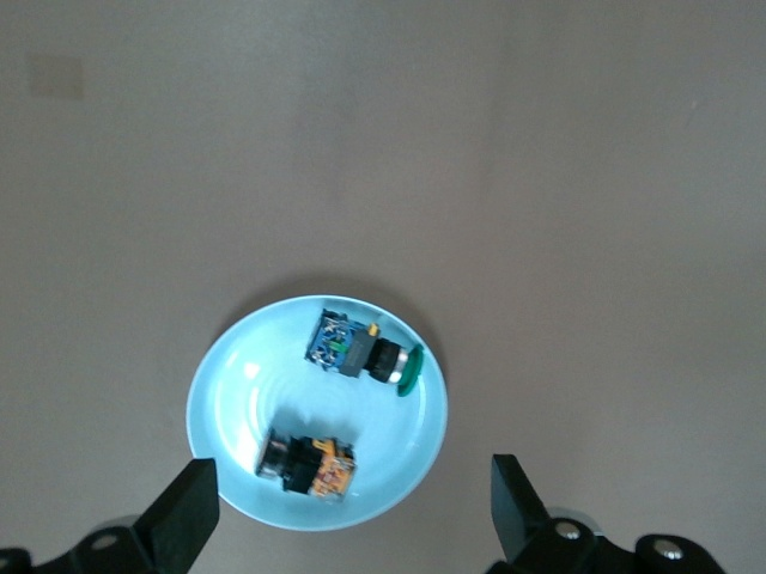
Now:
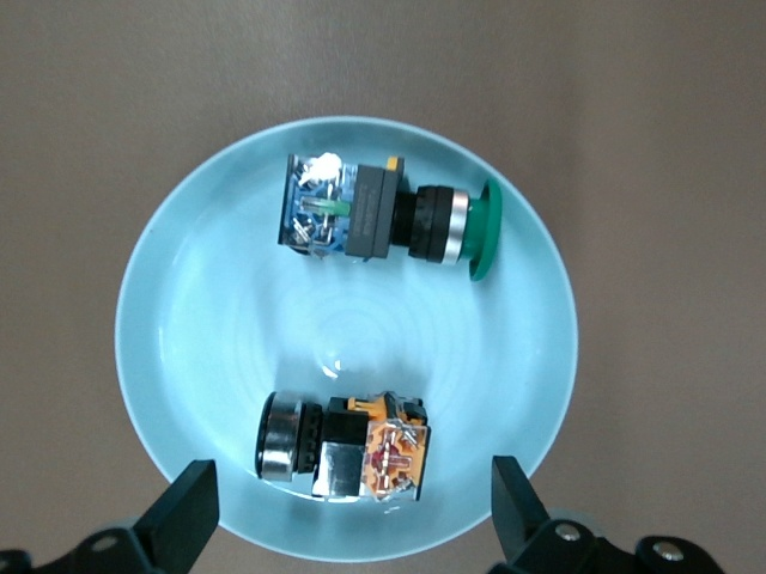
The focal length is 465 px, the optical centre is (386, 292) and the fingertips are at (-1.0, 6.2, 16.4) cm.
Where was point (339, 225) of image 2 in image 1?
[339, 356]
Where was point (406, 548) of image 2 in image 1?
[325, 526]
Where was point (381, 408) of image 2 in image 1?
[330, 448]
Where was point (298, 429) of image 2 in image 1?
[286, 453]
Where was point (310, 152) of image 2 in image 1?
[329, 305]
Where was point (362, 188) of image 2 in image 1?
[355, 342]
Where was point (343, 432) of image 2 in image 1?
[308, 459]
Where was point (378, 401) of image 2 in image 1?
[329, 442]
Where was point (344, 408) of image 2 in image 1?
[310, 444]
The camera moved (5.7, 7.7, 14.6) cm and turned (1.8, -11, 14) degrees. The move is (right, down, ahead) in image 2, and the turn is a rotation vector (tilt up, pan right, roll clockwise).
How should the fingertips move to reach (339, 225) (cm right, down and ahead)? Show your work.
Match in image 1: (339, 356)
Lens distortion: small
With the camera's turn undone = (339, 356) rotated by (-1.8, 11, -14) degrees = (446, 370)
Parallax in y = 370 - 225 = 145 px
Pixels from centre = 370 - 292 = 78 px
Depth = (focal length * move down - pixels from centre * move ahead) / parallax = (465 * 7.7 - 78 * 14.6) / 145 = (3580.5 - 1138.8) / 145 = 2441.7 / 145 = 16.8 cm
Right of the camera = (x - centre x) * depth / focal length = (339 - 386) * 16.8 / 465 = -1.7 cm
Down from the camera = (y - centre y) * depth / focal length = (225 - 292) * 16.8 / 465 = -2.4 cm
From the fingertips = (right, down, depth) - fingertips = (-1.7, -2.4, 16.8) - (-1.0, 6.2, 16.4) = (-0.7, -8.6, 0.4) cm
Would the fingertips close on that exact spot? no
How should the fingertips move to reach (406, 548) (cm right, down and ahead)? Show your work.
Match in image 1: (325, 526)
Lens distortion: small
With the camera's turn undone = (325, 526) rotated by (-1.8, 11, -14) degrees = (475, 543)
Parallax in x = 475 - 406 = 69 px
Pixels from centre = 475 - 386 = 89 px
Depth = (focal length * move right - pixels from centre * move ahead) / parallax = (465 * 5.7 - 89 * 14.6) / 69 = (2650.5 - 1299.4) / 69 = 1351.1 / 69 = 19.6 cm
Right of the camera = (x - centre x) * depth / focal length = (406 - 386) * 19.6 / 465 = 0.8 cm
Down from the camera = (y - centre y) * depth / focal length = (548 - 292) * 19.6 / 465 = 10.8 cm
From the fingertips = (right, down, depth) - fingertips = (0.8, 10.8, 19.6) - (-1.0, 6.2, 16.4) = (1.8, 4.6, 3.2) cm
Would the fingertips close on that exact spot? no
